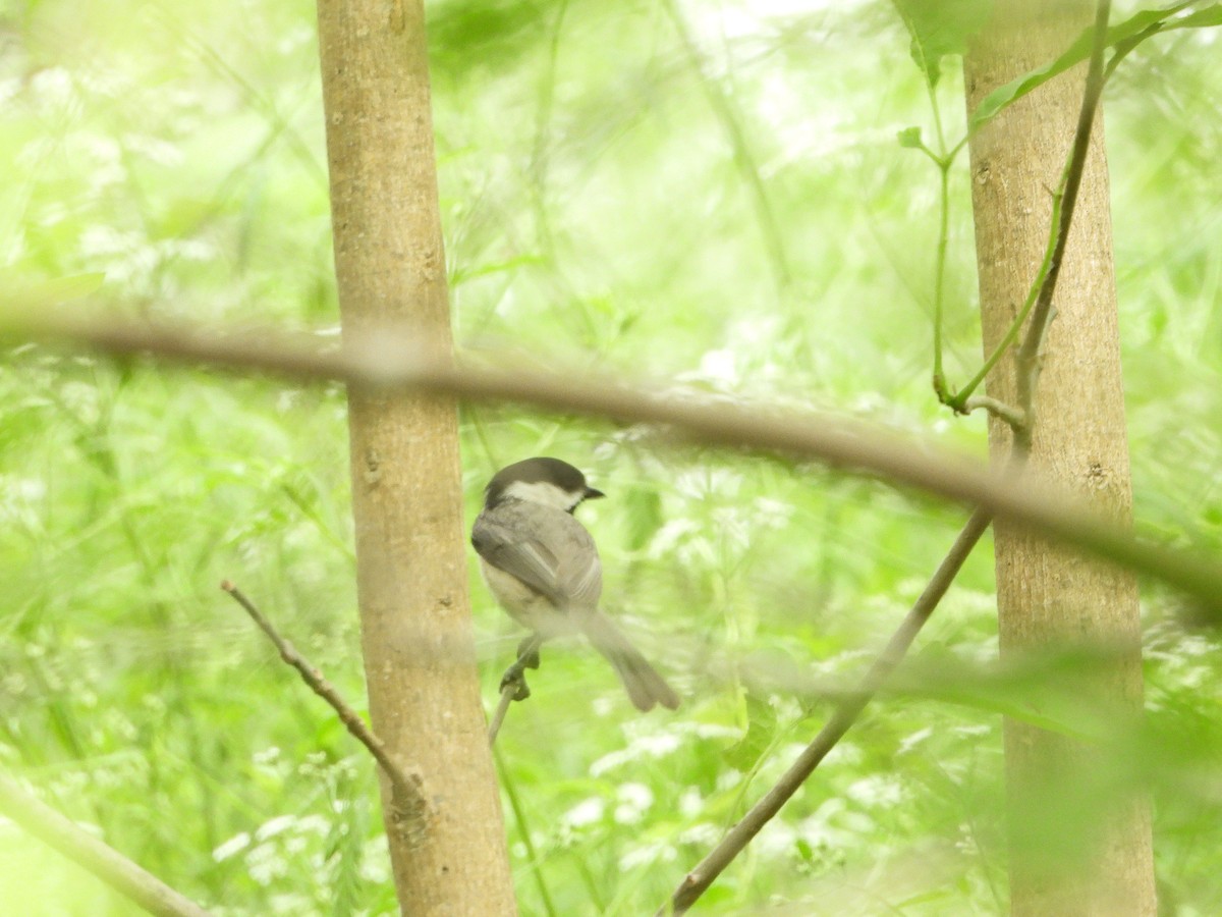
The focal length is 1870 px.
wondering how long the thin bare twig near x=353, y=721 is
14.8 cm
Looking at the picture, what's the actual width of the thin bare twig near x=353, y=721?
0.7 cm
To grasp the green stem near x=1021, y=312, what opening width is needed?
0.3 cm
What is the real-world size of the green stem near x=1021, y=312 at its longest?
9.7 cm
